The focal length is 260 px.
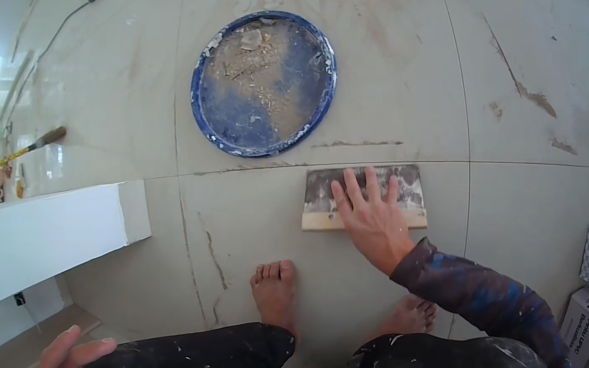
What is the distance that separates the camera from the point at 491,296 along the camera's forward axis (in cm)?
23.6

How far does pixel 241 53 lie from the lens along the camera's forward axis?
0.471m

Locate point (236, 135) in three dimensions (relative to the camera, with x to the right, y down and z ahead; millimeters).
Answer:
(-114, -96, 497)

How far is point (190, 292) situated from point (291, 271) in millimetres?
310

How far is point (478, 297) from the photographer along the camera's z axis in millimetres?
246

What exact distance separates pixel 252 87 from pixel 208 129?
124 mm

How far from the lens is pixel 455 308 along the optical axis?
0.268m

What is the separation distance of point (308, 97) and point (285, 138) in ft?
0.279

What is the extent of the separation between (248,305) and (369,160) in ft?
1.354

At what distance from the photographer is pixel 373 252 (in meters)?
0.341

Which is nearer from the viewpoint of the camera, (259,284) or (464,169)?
(464,169)

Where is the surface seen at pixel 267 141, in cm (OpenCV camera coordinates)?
(-5.1, -8.1, 48.1)

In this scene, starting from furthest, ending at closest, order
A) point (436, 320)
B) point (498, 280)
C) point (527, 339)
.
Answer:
point (436, 320) > point (498, 280) > point (527, 339)

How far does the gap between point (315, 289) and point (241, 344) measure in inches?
7.79

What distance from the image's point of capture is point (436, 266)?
29.2cm

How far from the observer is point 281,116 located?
0.466 meters

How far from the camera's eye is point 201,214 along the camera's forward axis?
54.7 cm

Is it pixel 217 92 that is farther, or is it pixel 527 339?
pixel 217 92

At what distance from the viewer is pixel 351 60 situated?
42.1cm

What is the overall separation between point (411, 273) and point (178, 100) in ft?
1.890

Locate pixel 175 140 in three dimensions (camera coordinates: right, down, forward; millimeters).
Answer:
(-277, -104, 552)

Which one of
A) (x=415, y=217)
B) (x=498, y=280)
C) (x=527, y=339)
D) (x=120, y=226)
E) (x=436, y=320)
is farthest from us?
(x=120, y=226)

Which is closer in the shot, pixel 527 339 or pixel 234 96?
pixel 527 339
